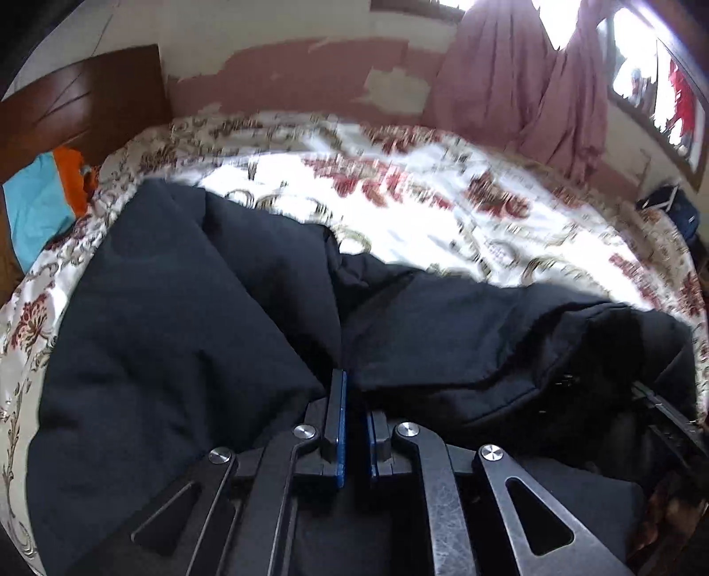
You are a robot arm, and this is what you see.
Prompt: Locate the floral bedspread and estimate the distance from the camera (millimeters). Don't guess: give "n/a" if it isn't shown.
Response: <399, 208>, 282 mm

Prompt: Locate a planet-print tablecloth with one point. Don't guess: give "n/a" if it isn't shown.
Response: n/a

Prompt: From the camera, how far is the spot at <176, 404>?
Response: 88 mm

